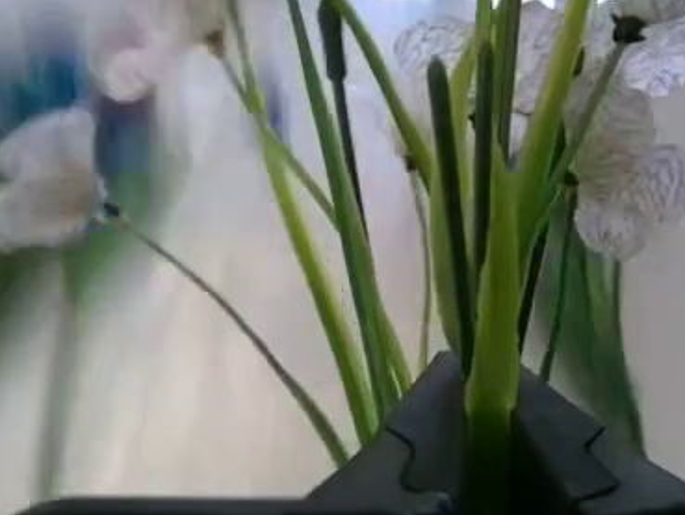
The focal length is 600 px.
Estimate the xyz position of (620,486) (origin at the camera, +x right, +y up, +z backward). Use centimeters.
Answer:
(2.8, -2.3, -5.7)

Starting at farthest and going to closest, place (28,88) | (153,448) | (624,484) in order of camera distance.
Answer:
1. (28,88)
2. (153,448)
3. (624,484)

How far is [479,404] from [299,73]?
0.278 m

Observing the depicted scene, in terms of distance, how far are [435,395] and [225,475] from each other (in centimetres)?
16.2

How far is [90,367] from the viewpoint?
242 mm

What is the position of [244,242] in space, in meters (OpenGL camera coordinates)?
(-0.043, 0.006, -0.276)

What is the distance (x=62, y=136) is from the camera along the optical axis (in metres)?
0.297

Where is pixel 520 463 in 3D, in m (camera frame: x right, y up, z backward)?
(0.022, -0.025, -0.071)

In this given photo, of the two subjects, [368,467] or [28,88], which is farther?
[28,88]

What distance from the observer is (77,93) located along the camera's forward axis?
311 mm

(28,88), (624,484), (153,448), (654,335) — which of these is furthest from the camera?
(28,88)

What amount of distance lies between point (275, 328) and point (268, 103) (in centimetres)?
12.7

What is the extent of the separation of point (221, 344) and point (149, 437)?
0.043 meters

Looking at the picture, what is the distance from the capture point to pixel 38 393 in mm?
235

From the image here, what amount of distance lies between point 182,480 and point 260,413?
0.036 meters

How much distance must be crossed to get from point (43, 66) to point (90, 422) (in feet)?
0.609

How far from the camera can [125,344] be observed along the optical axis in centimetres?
24.7

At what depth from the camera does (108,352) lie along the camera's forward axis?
0.246 m

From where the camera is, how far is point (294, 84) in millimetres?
329

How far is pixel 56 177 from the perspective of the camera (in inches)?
11.21

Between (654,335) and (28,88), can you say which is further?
(28,88)

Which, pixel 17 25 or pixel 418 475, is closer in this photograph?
pixel 418 475

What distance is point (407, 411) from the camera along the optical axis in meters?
0.079
